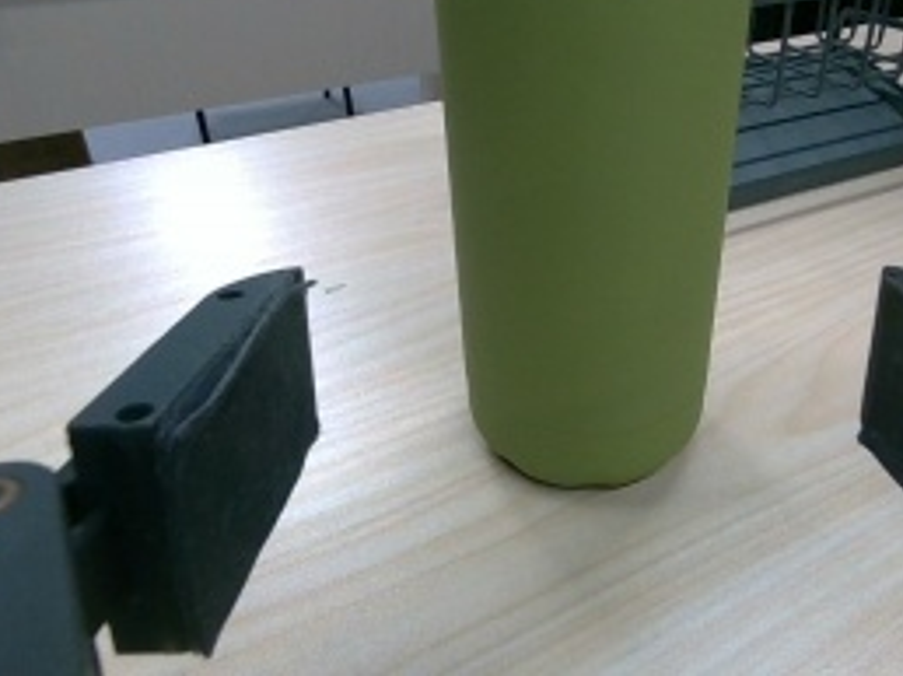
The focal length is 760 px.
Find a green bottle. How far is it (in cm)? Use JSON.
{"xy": [593, 152], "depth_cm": 16.4}
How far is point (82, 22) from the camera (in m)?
1.34
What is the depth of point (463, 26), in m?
0.16
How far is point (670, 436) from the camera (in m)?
0.22
